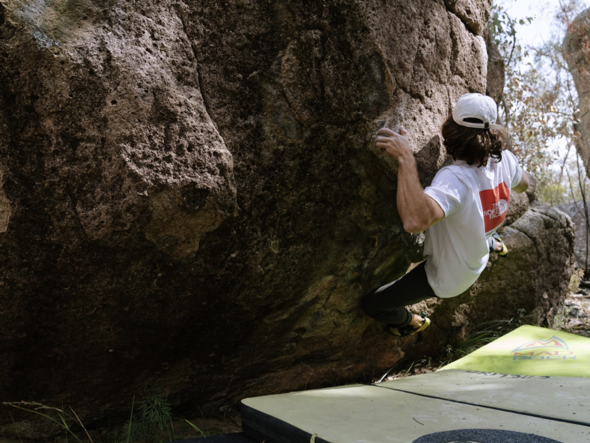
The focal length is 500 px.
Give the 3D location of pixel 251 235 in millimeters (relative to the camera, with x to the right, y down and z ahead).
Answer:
(-213, 68, 2465)

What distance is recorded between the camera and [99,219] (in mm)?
2051

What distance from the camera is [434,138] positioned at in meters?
2.83

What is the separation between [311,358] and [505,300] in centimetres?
181

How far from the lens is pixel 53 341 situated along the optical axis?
2258 millimetres

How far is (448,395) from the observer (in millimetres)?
2686

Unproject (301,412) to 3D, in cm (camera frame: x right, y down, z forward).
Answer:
(3, 90, 236)

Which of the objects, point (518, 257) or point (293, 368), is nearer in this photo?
point (293, 368)

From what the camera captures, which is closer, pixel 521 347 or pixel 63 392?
pixel 63 392

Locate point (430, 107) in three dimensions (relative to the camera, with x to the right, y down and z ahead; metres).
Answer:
(0.77, -0.64, 2.83)

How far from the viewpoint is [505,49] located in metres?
8.24

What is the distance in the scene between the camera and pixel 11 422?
2.40 meters

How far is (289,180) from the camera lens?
2.51 metres

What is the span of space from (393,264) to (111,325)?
5.56 ft

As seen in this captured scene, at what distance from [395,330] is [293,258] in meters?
1.01

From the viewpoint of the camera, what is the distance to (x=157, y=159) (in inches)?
81.8

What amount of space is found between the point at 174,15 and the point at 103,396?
188 centimetres

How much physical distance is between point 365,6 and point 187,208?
1322 mm

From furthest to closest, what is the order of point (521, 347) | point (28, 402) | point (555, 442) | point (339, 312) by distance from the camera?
point (521, 347), point (339, 312), point (28, 402), point (555, 442)

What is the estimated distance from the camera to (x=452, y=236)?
2.56 metres

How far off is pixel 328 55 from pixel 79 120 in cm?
120

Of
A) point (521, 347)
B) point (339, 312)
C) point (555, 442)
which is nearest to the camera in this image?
point (555, 442)

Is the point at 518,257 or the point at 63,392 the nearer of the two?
the point at 63,392
